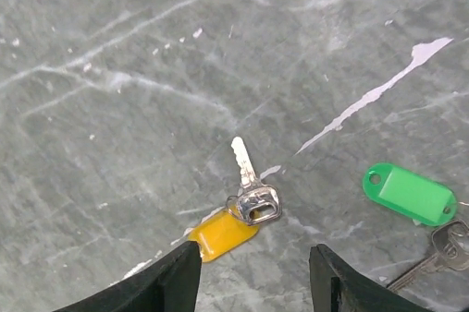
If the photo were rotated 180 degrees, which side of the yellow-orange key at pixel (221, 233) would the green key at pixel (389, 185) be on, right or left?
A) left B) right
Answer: A)
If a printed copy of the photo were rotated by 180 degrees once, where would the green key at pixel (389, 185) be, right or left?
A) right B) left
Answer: B)
